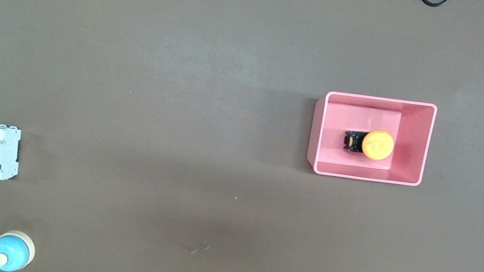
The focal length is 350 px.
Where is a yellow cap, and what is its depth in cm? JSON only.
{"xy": [376, 145], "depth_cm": 43.8}
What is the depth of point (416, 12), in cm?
48.7
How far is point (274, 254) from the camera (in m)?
0.55
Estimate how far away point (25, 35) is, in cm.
51.6
